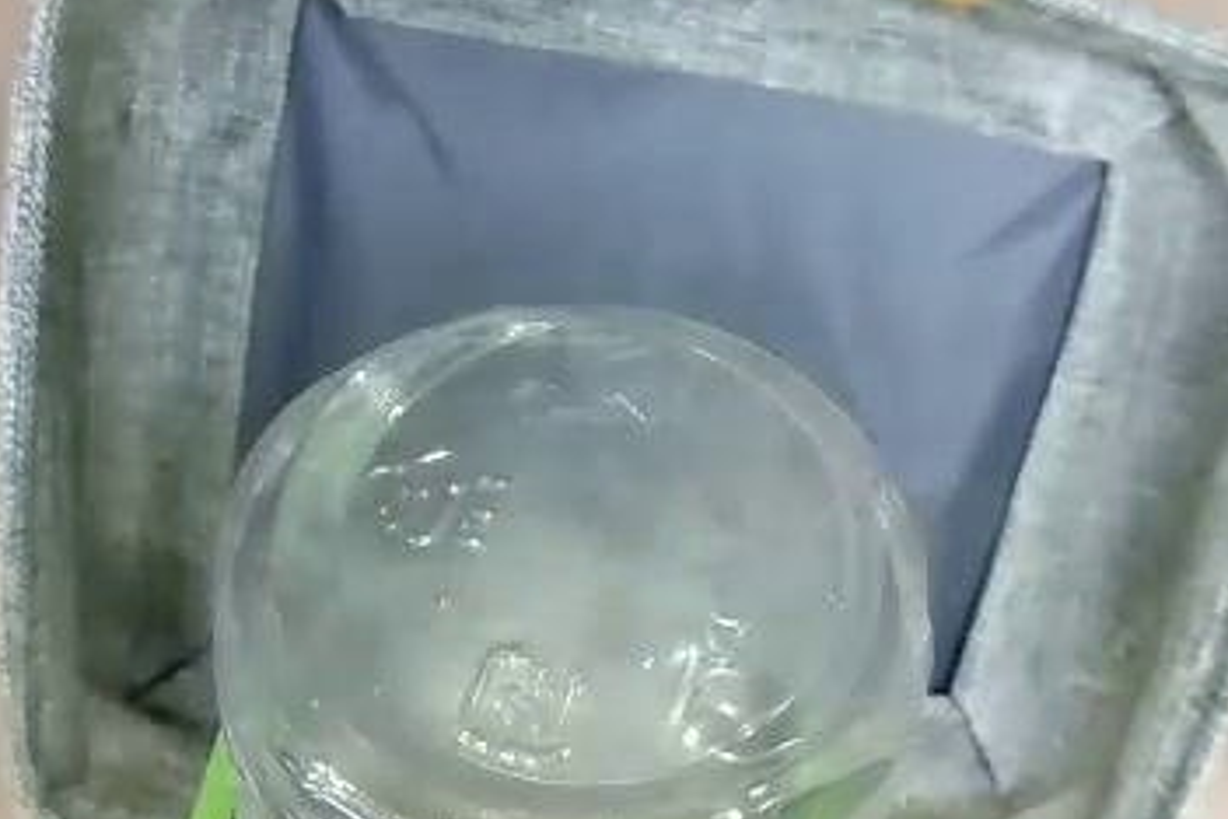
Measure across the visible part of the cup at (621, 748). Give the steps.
Real size ≈ 5.9 cm
Opposite edges: (230, 755), (912, 744)
Size in pixels = sqrt((912 - 230)^2 + (755 - 744)^2) = 682 px
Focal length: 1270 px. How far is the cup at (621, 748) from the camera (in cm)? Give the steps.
Distance from the camera = focal length * real size / size in pixels = 1270 * 5.9 / 682 = 11.0 cm
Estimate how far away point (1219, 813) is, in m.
0.37
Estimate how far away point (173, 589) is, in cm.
32.0
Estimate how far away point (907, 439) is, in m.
0.32
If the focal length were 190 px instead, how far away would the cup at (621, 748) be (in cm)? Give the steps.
Distance from the camera = focal length * real size / size in pixels = 190 * 5.9 / 682 = 1.6 cm
